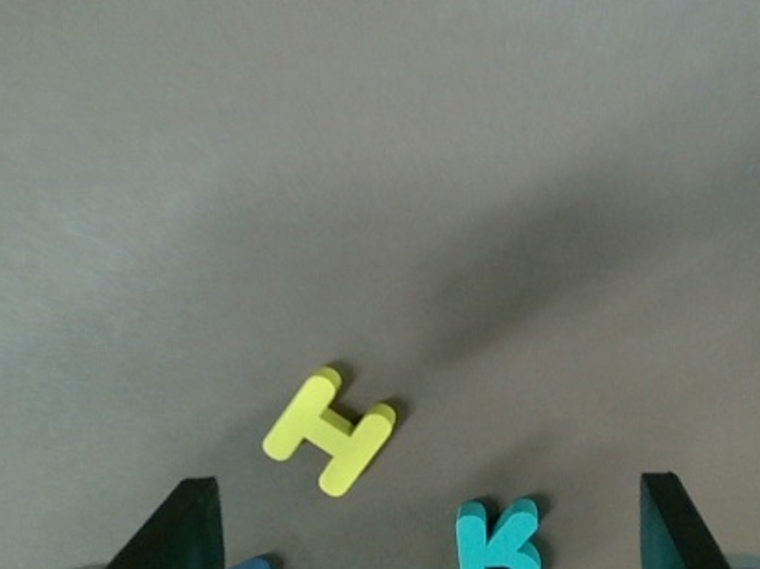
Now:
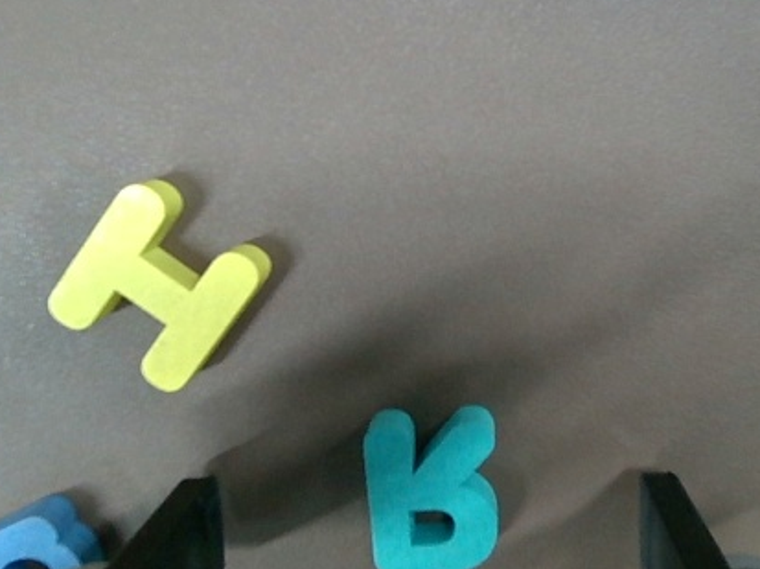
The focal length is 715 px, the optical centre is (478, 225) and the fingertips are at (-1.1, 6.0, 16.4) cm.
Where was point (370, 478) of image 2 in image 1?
[460, 547]
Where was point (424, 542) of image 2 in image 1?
out of view
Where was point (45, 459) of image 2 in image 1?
[254, 536]
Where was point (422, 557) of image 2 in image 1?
out of view
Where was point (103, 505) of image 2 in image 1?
[286, 563]
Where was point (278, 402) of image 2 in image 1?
[402, 499]
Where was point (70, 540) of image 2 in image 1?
out of view
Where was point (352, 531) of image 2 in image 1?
out of view
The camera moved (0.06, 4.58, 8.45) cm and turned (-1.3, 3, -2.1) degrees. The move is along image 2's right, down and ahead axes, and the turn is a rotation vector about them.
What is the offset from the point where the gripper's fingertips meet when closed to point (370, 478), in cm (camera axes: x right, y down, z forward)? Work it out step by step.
In image 1: (460, 547)
Lens distortion: small
Corrected for the turn = (460, 547) rotated by (1.3, -3, 2.1) degrees = (411, 527)
Shift in y = 527 - 478 = 49 px
Pixels from centre = 527 - 225 = 302 px
Depth = (focal length * move down - pixels from centre * move ahead) / shift = (715 * 4.58 - 302 * 8.45) / 49 = (3274.7 - 2551.9) / 49 = 722.8 / 49 = 14.8 cm
Right of the camera = (x - centre x) * depth / focal length = (370 - 478) * 14.8 / 715 = -2.2 cm
Down from the camera = (y - centre y) * depth / focal length = (478 - 225) * 14.8 / 715 = 5.2 cm
Offset = (right, down, depth) - fingertips = (-2.2, 5.2, 14.8) - (-1.1, 6.0, 16.4) = (-1.1, -0.8, -1.6) cm
Would the fingertips close on that exact spot? yes
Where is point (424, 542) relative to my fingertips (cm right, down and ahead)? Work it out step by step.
In image 1: out of view, so can't triangulate
Depth ~ 14.4 cm
Right of the camera = (x - centre x) * depth / focal length = (424 - 478) * 14.4 / 715 = -1.1 cm
Down from the camera = (y - centre y) * depth / focal length = (542 - 225) * 14.4 / 715 = 6.4 cm
Offset = (right, down, depth) - fingertips = (-1.1, 6.4, 14.4) - (-1.1, 6.0, 16.4) = (0.0, 0.4, -2.0) cm
Would the fingertips close on that exact spot? yes
